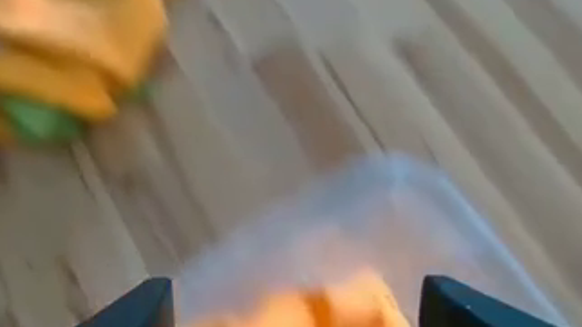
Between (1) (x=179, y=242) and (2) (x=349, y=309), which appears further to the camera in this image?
(1) (x=179, y=242)

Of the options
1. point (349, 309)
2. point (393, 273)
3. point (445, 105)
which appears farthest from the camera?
point (445, 105)

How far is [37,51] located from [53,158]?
0.076 m

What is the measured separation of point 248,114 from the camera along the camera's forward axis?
1.368 feet

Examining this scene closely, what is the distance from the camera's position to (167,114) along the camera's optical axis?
16.55 inches

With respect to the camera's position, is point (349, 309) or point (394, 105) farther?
point (394, 105)

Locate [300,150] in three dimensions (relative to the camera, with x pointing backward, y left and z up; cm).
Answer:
(-40.5, -0.6, 0.8)

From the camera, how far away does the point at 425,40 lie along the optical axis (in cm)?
43.0

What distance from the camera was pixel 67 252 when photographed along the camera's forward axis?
0.387 metres

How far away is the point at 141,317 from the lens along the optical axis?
0.082m

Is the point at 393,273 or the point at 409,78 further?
the point at 409,78

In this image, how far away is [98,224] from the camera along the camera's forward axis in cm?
39.3

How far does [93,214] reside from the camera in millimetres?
396

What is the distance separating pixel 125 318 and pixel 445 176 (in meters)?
0.335

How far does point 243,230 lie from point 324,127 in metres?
0.091

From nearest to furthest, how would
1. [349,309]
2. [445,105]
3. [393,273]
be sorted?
1. [349,309]
2. [393,273]
3. [445,105]

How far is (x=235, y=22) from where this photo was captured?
445 millimetres

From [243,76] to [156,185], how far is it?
0.100 m

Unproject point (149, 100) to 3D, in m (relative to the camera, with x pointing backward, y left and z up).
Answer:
(-0.425, 0.104, 0.046)

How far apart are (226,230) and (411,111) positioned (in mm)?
150

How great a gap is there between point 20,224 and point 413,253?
0.874ft

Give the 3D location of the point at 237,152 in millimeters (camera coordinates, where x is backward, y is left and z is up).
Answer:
(-407, 38, 7)

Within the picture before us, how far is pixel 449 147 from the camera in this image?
400 mm
